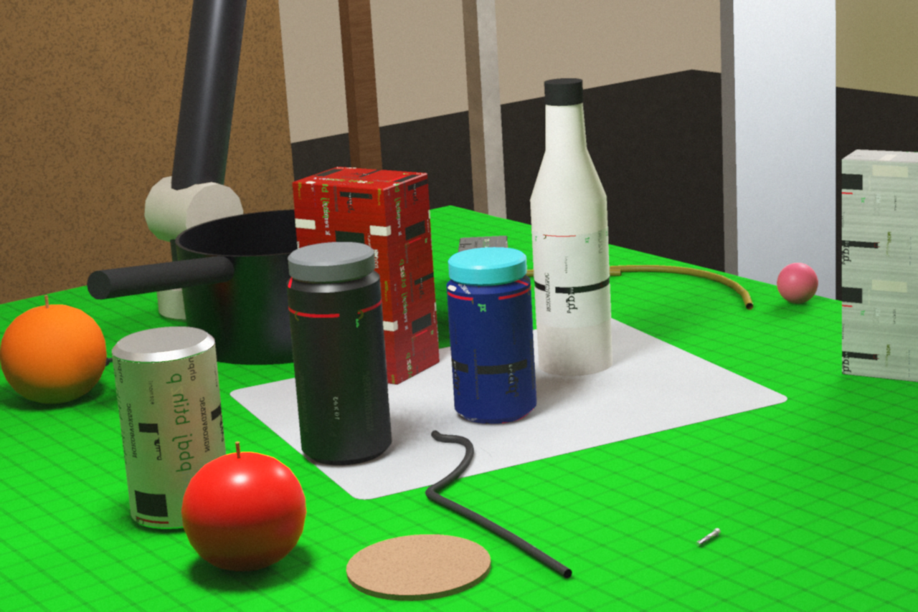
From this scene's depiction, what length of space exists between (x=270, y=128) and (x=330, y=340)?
202.6 centimetres

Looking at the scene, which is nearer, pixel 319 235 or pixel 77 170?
pixel 319 235

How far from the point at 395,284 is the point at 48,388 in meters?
0.284

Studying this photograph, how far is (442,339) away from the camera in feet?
5.014

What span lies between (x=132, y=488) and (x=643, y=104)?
19.142 ft

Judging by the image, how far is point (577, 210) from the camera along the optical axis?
1.372m

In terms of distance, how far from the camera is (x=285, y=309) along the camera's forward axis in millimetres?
1474

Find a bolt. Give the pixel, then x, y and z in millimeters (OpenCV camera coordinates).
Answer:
[708,537], at (153, 142, 1086)

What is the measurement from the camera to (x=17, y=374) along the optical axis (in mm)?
1388

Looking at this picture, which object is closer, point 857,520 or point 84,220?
point 857,520

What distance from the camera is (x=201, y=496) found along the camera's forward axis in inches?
41.69

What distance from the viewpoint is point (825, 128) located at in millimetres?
2968

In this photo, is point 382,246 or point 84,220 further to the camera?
point 84,220

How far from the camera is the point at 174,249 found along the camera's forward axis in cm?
162.9

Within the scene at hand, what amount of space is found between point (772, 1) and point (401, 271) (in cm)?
160.5

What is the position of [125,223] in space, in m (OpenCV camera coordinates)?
(-0.577, -0.142, 3.064)

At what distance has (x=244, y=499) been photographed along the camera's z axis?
105.1 centimetres

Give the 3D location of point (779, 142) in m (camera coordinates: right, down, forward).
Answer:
(0.527, -0.269, 2.910)
